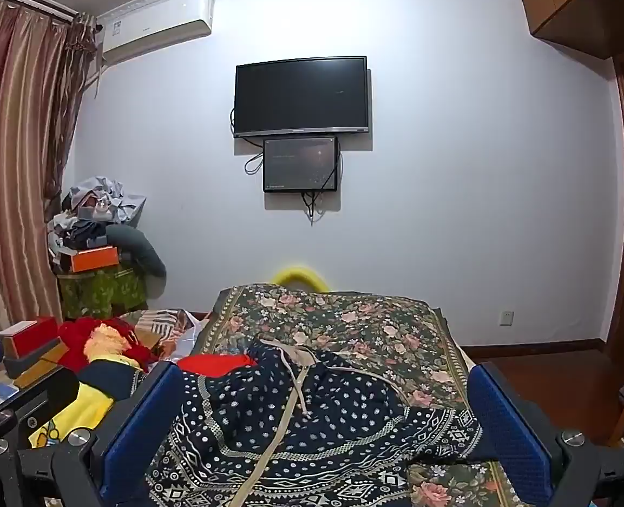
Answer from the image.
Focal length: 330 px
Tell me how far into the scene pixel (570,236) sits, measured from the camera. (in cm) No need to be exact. About 160 centimetres from the camera.
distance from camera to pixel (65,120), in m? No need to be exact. Roughly 1.75 metres from the viewpoint.
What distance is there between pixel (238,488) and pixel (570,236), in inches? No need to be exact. roughly 84 inches
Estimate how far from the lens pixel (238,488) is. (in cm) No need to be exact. Roughly 33 centimetres from the viewpoint.
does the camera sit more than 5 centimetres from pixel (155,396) Yes
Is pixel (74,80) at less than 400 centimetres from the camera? Yes
